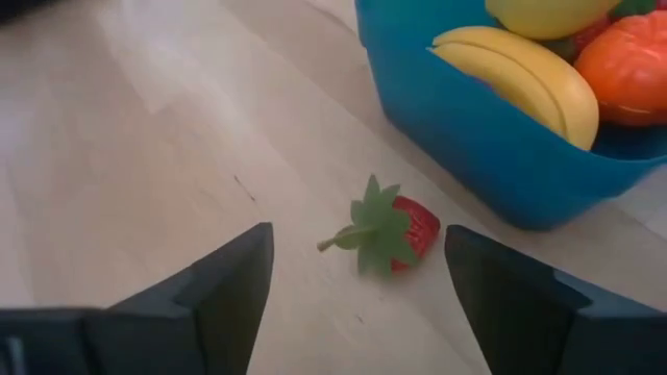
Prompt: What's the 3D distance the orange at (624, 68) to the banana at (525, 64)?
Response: About 4 centimetres

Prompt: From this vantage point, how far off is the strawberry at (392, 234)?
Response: About 13 centimetres

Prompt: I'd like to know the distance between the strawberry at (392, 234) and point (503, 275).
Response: About 6 centimetres

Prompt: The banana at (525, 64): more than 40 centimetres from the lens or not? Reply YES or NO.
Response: NO

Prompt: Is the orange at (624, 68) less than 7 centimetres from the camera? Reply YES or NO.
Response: NO

